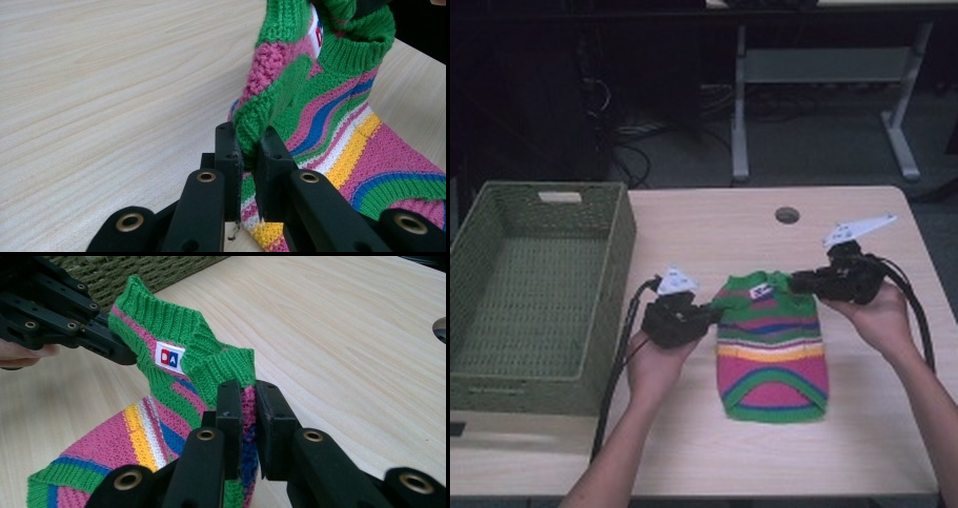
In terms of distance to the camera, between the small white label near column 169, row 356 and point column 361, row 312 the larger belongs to point column 361, row 312.
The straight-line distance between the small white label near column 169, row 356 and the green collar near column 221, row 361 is 3.8cm.
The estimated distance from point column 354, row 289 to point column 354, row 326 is 6.6cm.
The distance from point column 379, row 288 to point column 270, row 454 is 30.4cm.
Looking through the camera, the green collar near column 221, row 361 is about 11.4cm away.
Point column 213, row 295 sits 31.8cm from the camera.
